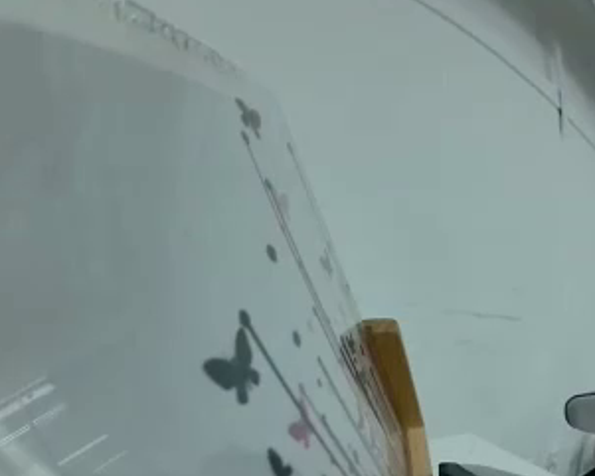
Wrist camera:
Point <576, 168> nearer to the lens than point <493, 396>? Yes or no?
no

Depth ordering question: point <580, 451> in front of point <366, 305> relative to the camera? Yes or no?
no

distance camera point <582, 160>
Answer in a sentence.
I'd say 115.2 cm.

